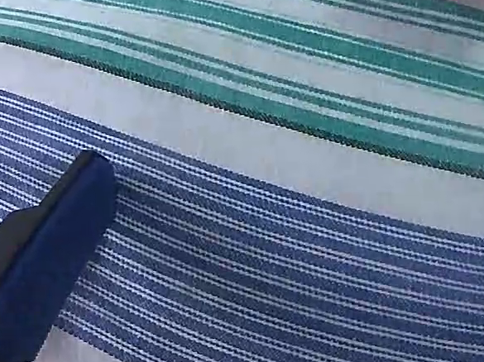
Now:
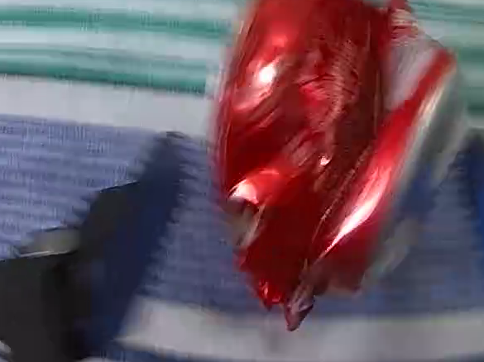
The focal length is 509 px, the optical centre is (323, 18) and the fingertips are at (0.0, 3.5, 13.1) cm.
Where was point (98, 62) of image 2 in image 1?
[146, 51]
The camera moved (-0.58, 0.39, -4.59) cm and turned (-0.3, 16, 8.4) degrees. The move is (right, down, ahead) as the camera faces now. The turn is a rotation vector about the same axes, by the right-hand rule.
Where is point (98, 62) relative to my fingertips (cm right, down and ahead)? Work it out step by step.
Match in image 1: (146, 51)
Lens distortion: significant, but it mostly cancels in the depth
With the camera's turn undone = (146, 51) rotated by (0.3, -16, -8.4) degrees = (-27, 94)
Disparity in x = -27 - 98 = -125 px
Pixels from centre = -27 - 323 = -350 px
Depth = (focal length * move right - pixels from centre * move ahead) / disparity = (509 * (-0.58) - (-350) * (-4.59)) / (-125) = (-295.22 - 1606.5) / (-125) = -1901.72 / (-125) = 15.2 cm
Right of the camera ≈ -7.2 cm
Down from the camera ≈ 1.4 cm
Offset = (right, down, depth) - fingertips = (-7.2, 1.4, 15.2) - (0.0, 3.5, 13.1) = (-7.2, -2.1, 2.1) cm
Between the fingers? no
